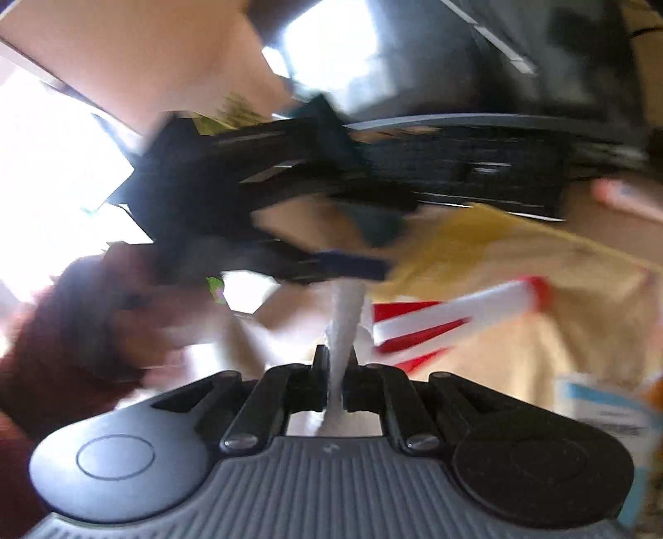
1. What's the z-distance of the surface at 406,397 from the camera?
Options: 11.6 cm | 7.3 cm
7.3 cm
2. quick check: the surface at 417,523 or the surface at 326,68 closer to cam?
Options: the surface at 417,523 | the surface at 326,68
the surface at 417,523
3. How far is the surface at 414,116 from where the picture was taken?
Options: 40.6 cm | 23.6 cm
40.6 cm
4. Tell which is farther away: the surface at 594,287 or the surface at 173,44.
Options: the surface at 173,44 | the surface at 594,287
the surface at 173,44
